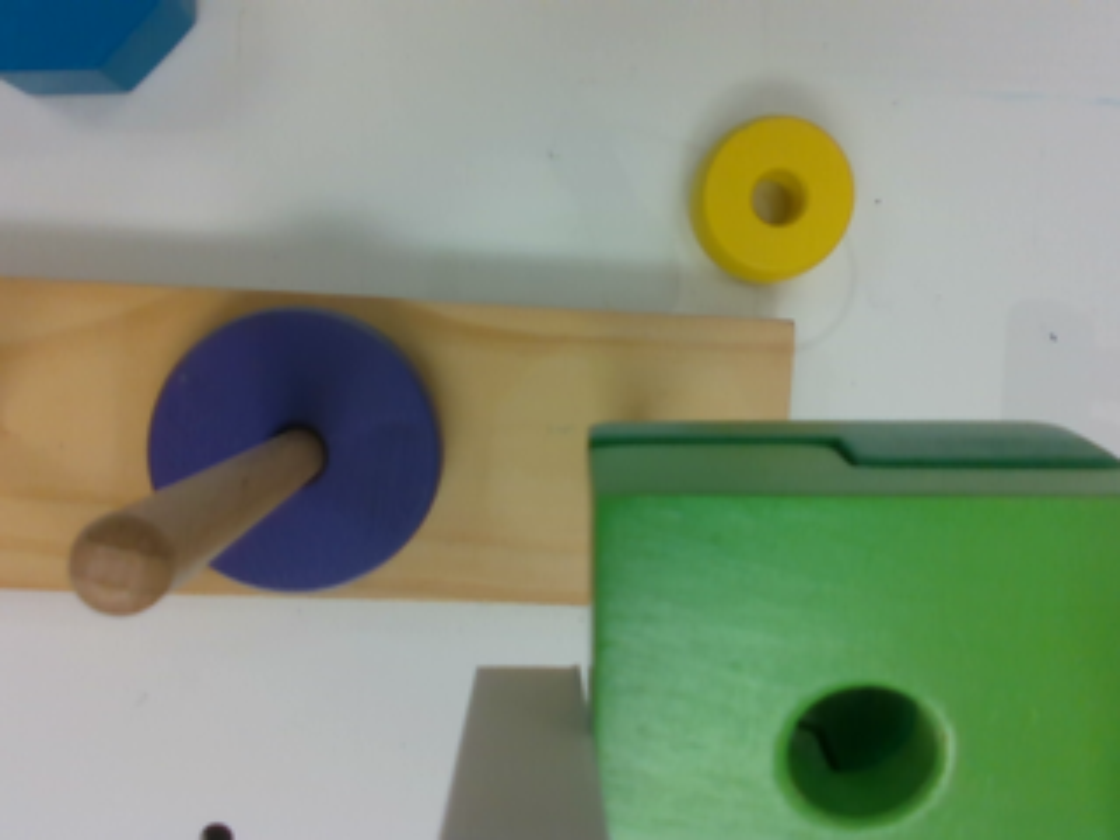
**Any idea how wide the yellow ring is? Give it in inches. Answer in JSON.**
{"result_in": 1.8}

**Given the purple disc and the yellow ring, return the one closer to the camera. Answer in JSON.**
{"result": "purple disc"}

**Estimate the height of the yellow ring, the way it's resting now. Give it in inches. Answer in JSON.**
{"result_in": 0.7}

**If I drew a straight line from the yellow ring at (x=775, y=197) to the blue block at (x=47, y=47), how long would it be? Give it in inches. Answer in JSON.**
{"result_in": 8.1}

